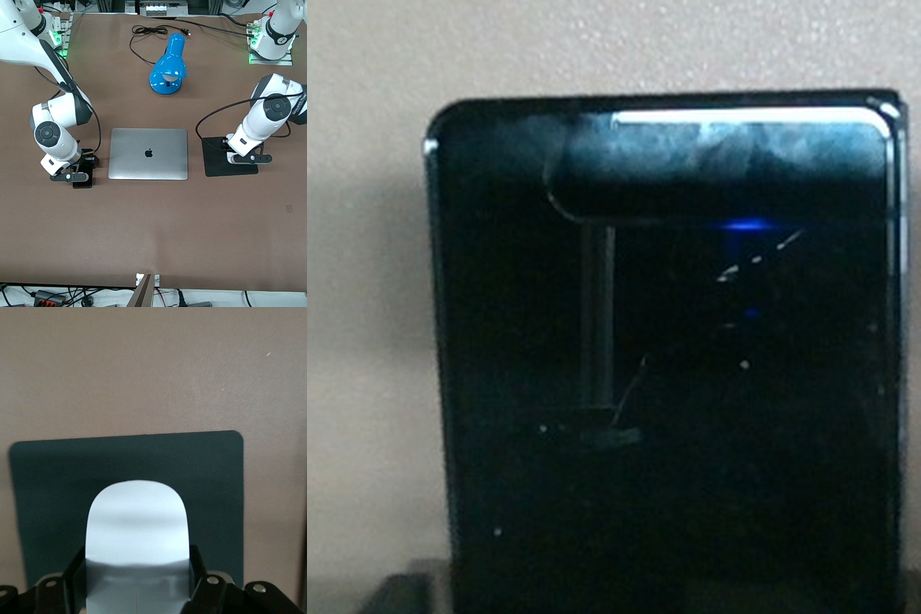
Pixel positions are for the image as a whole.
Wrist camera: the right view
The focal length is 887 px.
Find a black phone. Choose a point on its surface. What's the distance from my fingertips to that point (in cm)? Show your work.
Where the fingertips would meet: at (686, 605), depth: about 16.4 cm
Black phone: at (666, 418), depth: about 13.4 cm
Ahead = object depth - fingertip depth = 13.4 - 16.4 = -3.0 cm
Right of the fingertips: about -0.1 cm
Down from the fingertips: about -3.9 cm
Total distance = sqrt(ahead^2 + right^2 + down^2) = sqrt((-3.0)^2 + (-0.1)^2 + (-3.9)^2) = 4.9 cm
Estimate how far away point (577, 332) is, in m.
0.134
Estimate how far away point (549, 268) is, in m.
0.133
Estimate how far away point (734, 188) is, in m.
0.130
